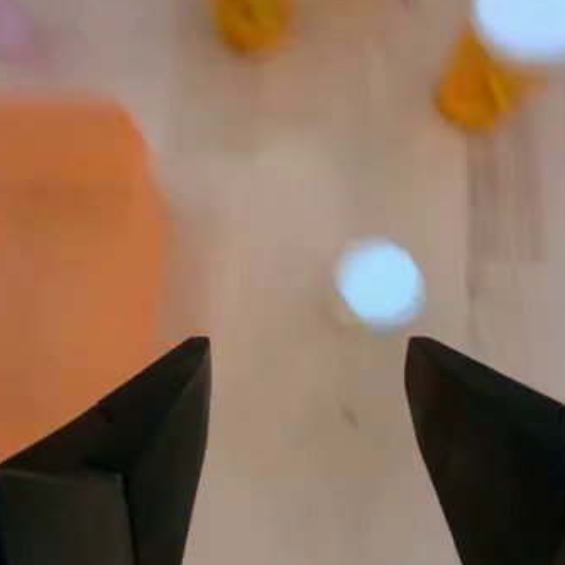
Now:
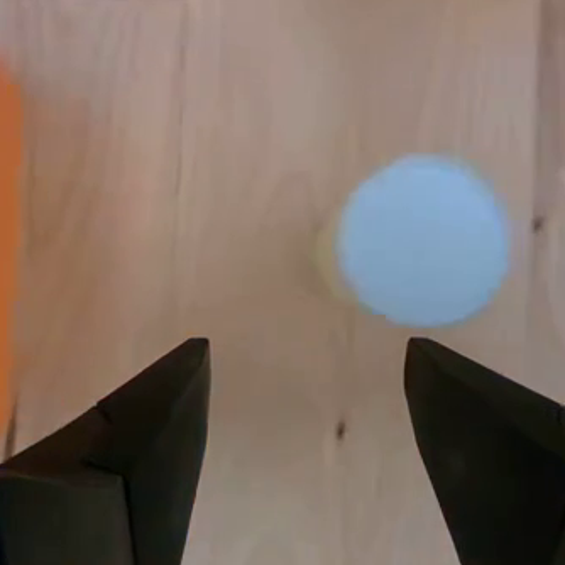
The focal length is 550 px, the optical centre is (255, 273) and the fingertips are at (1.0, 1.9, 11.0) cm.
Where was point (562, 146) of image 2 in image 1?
[485, 245]
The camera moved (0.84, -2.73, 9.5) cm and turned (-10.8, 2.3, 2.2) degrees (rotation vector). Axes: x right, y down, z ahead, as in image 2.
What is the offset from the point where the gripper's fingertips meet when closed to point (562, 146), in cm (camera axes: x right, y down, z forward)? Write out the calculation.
Match in image 1: (485, 245)
Lens distortion: small
Without the rotation = (485, 245) rotated by (10.8, -2.3, -2.2) degrees = (462, 131)
Parallax in x = 462 - 562 = -100 px
Pixels from centre = 462 - 255 = 207 px
Depth = (focal length * move right - pixels from centre * move ahead) / parallax = (550 * 0.84 - 207 * 9.5) / (-100) = (462 - 1966.5) / (-100) = -1504.5 / (-100) = 15.0 cm
Right of the camera = (x - centre x) * depth / focal length = (562 - 255) * 15.0 / 550 = 8.4 cm
Down from the camera = (y - centre y) * depth / focal length = (146 - 273) * 15.0 / 550 = -3.5 cm
Offset = (right, down, depth) - fingertips = (8.4, -3.5, 15.0) - (1.0, 1.9, 11.0) = (7.4, -5.4, 4.0) cm
Is that point where the fingertips would close? no
